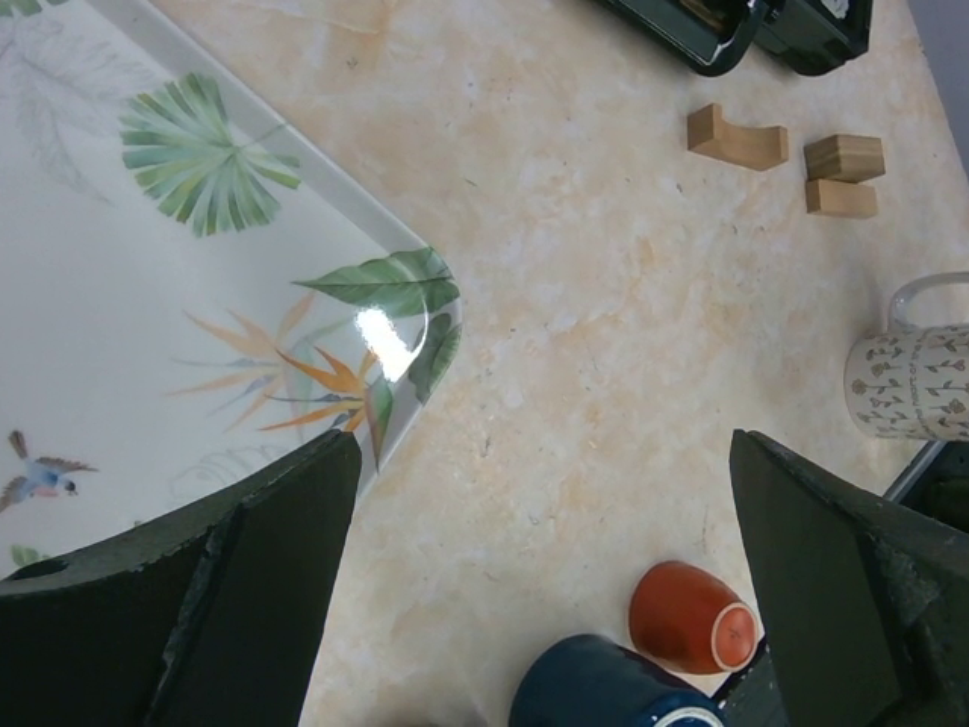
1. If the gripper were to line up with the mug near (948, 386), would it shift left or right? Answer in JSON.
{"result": "right"}
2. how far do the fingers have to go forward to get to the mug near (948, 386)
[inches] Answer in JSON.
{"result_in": 8.1}
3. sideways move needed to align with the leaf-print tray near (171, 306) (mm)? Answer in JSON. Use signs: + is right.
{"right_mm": -158}
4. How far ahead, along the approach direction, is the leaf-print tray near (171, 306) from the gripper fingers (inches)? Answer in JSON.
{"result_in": 4.6}
